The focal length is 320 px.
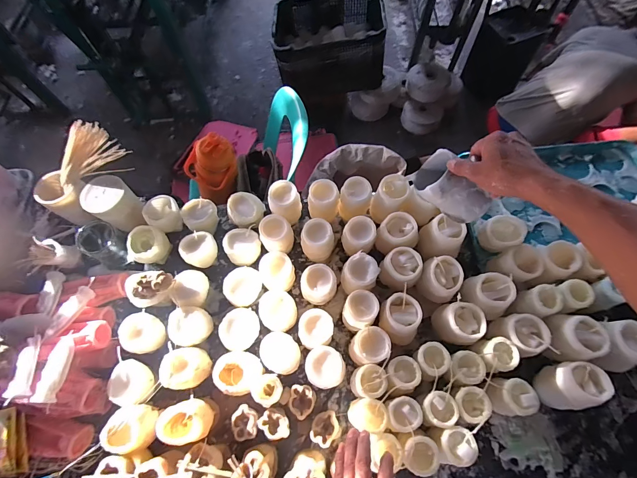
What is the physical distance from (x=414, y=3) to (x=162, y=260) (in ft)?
5.814

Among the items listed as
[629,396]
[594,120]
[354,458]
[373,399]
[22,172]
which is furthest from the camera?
[594,120]

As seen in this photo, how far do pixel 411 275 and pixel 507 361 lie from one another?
0.203m

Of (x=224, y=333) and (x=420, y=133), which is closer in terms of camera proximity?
(x=224, y=333)

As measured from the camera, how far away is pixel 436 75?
1.561 m

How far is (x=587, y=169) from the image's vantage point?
744mm

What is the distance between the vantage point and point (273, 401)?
51.3 cm

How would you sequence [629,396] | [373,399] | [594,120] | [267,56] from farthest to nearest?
[267,56]
[594,120]
[629,396]
[373,399]

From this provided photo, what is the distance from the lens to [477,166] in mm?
439

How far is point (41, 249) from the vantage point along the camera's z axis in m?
0.633

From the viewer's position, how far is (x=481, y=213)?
1.780 ft

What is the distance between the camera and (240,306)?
0.610 metres

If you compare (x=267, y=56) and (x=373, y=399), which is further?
(x=267, y=56)

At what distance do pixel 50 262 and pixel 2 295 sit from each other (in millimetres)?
110

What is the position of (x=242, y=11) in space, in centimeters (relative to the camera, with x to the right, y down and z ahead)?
(-49.0, -146.3, 206.4)

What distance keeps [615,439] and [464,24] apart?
5.515 feet

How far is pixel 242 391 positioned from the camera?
537mm

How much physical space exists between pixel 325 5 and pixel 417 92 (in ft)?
1.941

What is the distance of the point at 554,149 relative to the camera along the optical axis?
76.6 centimetres

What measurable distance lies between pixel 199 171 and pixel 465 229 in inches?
28.62

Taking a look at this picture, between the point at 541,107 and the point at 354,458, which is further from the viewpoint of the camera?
the point at 541,107

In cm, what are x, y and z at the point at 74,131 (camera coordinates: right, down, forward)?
(-48.3, -21.3, 63.5)

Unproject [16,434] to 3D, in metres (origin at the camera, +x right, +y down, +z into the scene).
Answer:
(-0.485, 0.314, 0.514)
